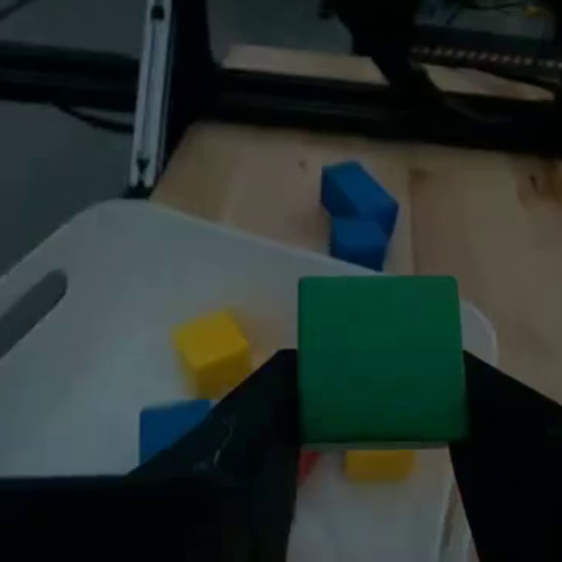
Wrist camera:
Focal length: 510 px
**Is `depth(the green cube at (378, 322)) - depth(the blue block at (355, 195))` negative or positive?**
Negative.

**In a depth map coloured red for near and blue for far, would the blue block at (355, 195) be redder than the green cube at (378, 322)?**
No.

